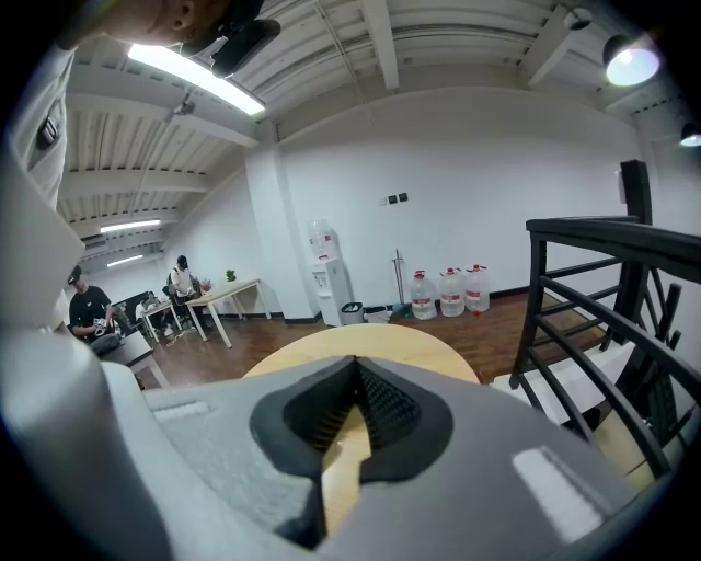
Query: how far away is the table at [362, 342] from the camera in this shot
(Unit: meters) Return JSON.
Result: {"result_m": 0.51}
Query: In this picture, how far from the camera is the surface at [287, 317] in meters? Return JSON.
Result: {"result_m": 2.26}
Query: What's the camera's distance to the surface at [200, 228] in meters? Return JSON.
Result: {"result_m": 2.57}
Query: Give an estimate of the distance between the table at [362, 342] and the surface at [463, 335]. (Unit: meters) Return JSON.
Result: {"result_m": 1.32}
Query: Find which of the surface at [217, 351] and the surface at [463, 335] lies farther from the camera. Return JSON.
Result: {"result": "surface at [217, 351]"}
